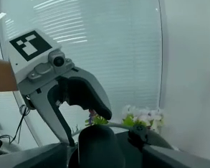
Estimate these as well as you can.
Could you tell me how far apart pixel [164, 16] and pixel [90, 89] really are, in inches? 21.4 inches
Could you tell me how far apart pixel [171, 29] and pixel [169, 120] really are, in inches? 20.7 inches
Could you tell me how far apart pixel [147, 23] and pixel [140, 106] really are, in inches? 17.8 inches
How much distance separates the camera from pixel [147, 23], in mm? 483 millimeters or so.
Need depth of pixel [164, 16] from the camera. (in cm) I'd say 45.3 centimeters.
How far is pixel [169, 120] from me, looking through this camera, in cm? 60.4 centimeters.
